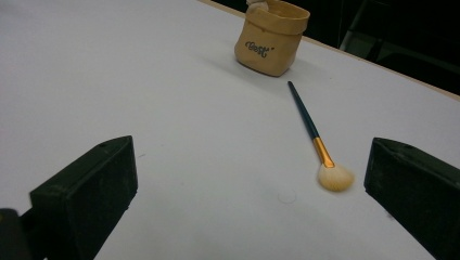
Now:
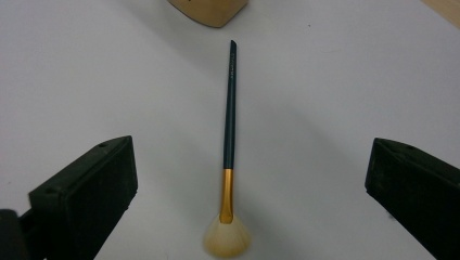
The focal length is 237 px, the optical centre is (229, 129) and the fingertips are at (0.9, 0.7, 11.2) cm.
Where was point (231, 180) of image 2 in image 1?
[322, 143]
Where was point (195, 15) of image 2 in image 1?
[263, 68]
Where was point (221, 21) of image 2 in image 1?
[280, 72]
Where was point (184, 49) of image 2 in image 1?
[259, 85]
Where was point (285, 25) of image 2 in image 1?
[316, 77]
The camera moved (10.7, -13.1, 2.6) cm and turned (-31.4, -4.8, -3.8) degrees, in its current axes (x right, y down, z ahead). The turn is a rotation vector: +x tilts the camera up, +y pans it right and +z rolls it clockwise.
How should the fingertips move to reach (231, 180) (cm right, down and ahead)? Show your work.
In image 1: (322, 143)
Lens distortion: small
With the camera's turn undone = (322, 143) rotated by (31.4, 4.8, 3.8) degrees = (363, 9)
Parallax in y = 9 - 180 = -171 px
Pixels from centre = 9 - 129 = -120 px
Depth = (focal length × move down - pixels from centre × move ahead) / parallax = (237 × (-13.1) - (-120) × 2.6) / (-171) = (-3104.7 - (-312)) / (-171) = -2792.7 / (-171) = 16.3 cm
Right of the camera = (x - centre x) × depth / focal length = (231 - 229) × 16.3 / 237 = 0.1 cm
Down from the camera = (y - centre y) × depth / focal length = (180 - 129) × 16.3 / 237 = 3.5 cm
Offset = (right, down, depth) - fingertips = (0.1, 3.5, 16.3) - (0.9, 0.7, 11.2) = (-0.8, 2.8, 5.1) cm
Would the fingertips close on that exact spot? no
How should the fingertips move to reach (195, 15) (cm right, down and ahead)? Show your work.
In image 1: (263, 68)
Lens distortion: small
With the camera's turn undone = (263, 68) rotated by (31.4, 4.8, 3.8) degrees = (313, -114)
Parallax in y = -114 - 15 = -129 px
Pixels from centre = -114 - 129 = -243 px
Depth = (focal length × move down - pixels from centre × move ahead) / parallax = (237 × (-13.1) - (-243) × 2.6) / (-129) = (-3104.7 - (-631.8)) / (-129) = -2472.9 / (-129) = 19.2 cm
Right of the camera = (x - centre x) × depth / focal length = (195 - 229) × 19.2 / 237 = -2.8 cm
Down from the camera = (y - centre y) × depth / focal length = (15 - 129) × 19.2 / 237 = -9.2 cm
Offset = (right, down, depth) - fingertips = (-2.8, -9.2, 19.2) - (0.9, 0.7, 11.2) = (-3.7, -9.9, 8.0) cm
Would the fingertips close on that exact spot? no
